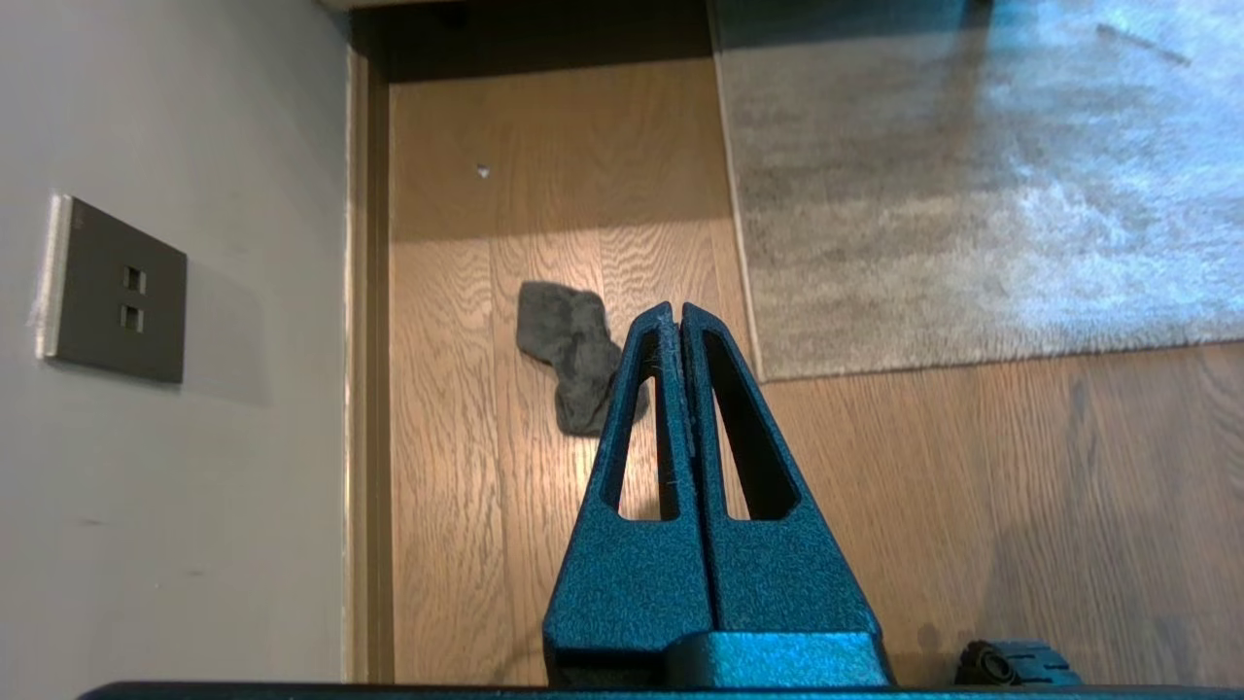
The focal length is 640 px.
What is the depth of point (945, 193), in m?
0.72
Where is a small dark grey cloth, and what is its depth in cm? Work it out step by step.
Location: (564, 329)
Endpoints: (563, 432), (571, 288)
Apparent span = √((571 − 563)² + (432 − 288)²) = 144 px
Physical span ≈ 15.2 cm
Depth = focal length × physical span / apparent span = 640 × 15.2 / 144 = 67.6 cm
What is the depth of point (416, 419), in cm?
69.0
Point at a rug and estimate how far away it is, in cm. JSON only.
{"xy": [986, 147], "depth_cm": 73.1}
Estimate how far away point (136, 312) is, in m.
0.36
